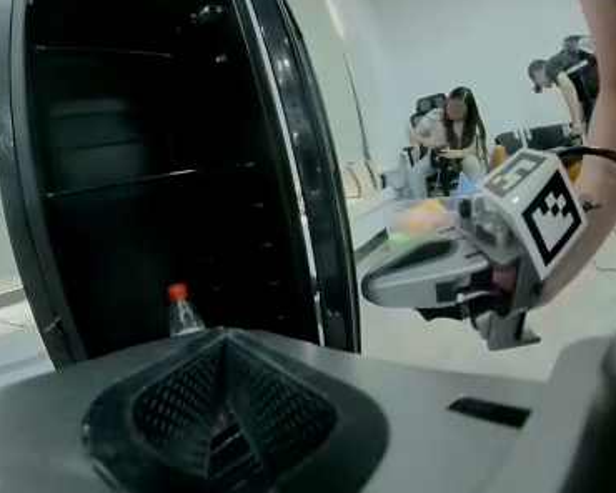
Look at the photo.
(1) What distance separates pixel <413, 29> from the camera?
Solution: It's 2.207 metres away.
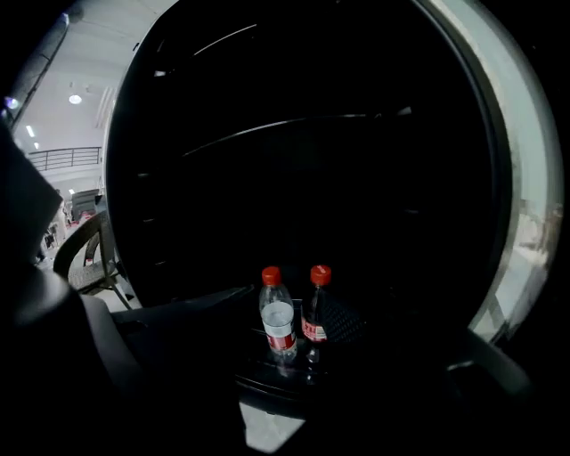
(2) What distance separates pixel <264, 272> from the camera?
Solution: It's 0.216 metres away.
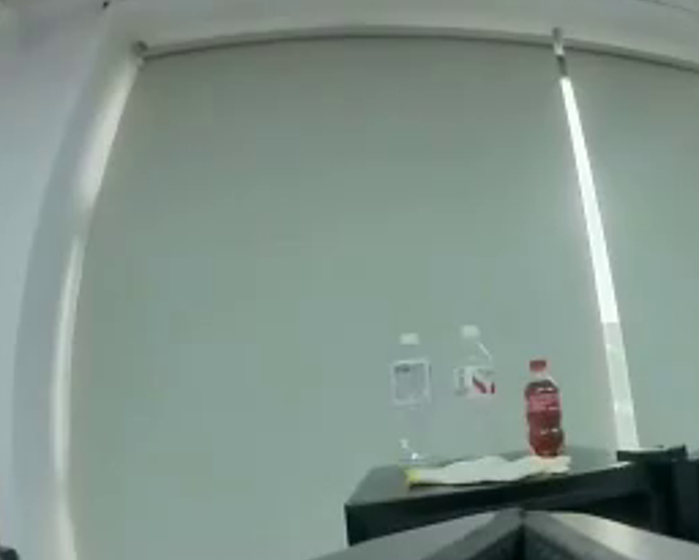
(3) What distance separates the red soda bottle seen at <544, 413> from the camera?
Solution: It's 0.609 metres away.
